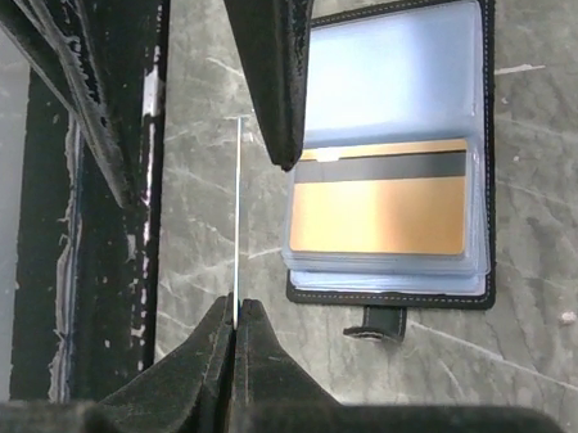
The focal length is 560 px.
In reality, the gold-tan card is 53 millimetres wide.
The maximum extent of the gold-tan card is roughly 84 millimetres.
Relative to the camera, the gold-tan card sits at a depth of 271 millimetres.
